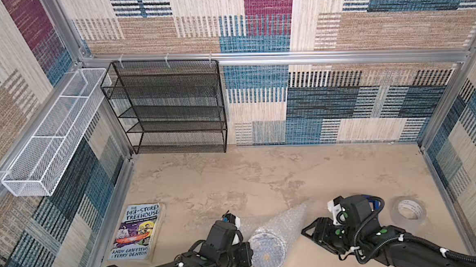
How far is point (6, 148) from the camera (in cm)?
68.5
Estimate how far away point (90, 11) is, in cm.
85.1
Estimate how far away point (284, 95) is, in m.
1.099
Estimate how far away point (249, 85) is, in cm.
106.3
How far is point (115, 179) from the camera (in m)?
1.189
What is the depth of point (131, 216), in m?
1.012
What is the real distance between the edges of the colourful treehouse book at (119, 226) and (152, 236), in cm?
12.0
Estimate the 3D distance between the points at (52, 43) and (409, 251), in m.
1.023
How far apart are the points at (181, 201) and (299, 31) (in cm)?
66.6
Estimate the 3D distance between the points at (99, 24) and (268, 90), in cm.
53.8
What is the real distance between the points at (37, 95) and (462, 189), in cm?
129.5
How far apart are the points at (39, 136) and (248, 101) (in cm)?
63.4
